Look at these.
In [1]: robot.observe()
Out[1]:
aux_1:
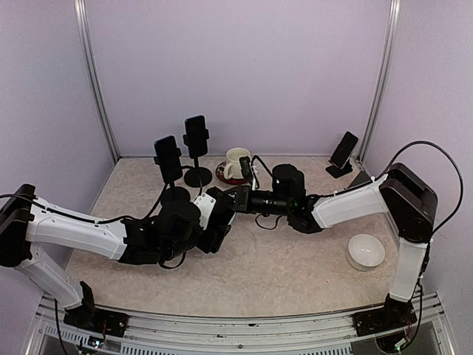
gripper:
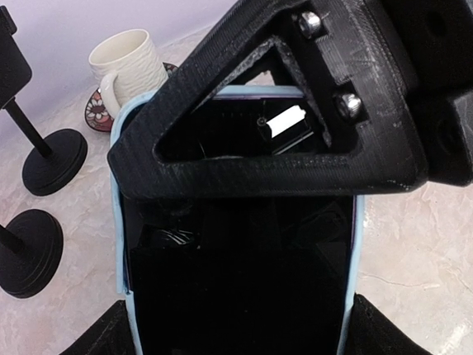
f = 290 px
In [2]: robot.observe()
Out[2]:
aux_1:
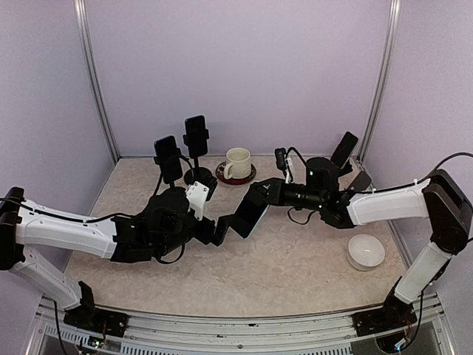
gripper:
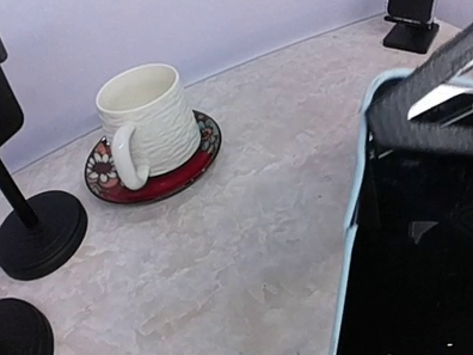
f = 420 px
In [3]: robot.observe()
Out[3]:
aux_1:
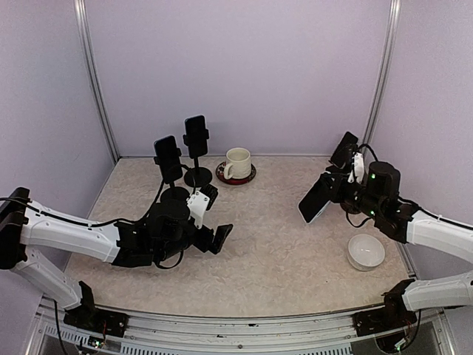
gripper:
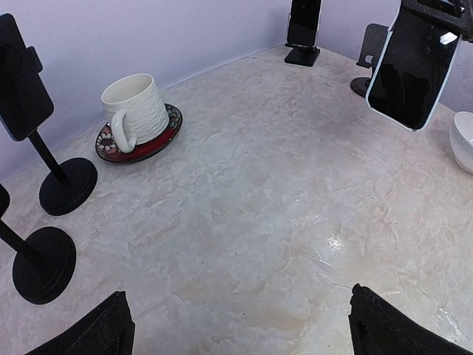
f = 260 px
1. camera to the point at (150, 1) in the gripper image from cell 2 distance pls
about 52.4 centimeters
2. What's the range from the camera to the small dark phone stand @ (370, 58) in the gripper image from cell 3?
about 42.9 centimeters
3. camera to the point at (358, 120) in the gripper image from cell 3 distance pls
about 41.1 centimeters
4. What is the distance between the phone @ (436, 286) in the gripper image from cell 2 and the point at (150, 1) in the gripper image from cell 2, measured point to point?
about 50.6 centimeters
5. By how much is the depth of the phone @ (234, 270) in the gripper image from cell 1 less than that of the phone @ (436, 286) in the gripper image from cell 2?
6.2 centimeters
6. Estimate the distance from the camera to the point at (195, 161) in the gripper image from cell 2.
about 44.3 centimeters
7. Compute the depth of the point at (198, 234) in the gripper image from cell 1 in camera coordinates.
about 8.8 centimeters
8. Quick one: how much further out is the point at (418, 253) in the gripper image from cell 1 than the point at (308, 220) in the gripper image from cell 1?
about 13.8 centimeters
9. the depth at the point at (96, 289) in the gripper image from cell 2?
about 35.9 centimeters
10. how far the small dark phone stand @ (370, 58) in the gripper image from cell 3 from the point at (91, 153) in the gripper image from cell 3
about 55.3 centimeters
